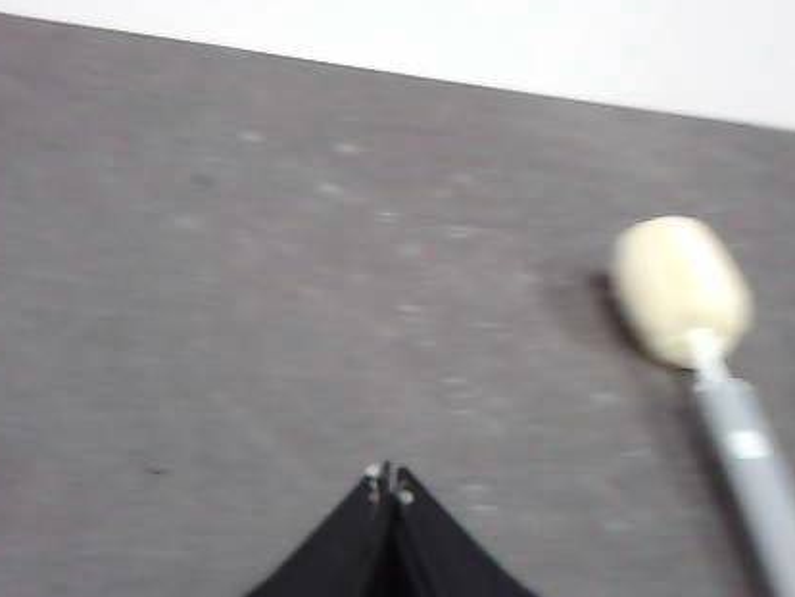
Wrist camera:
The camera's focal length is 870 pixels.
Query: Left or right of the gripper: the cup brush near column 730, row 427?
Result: Right
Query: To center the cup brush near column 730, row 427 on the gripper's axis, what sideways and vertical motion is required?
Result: Right: 5.5 in, down: 3.7 in
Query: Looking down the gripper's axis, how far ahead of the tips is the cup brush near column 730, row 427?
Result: Approximately 8.1 in
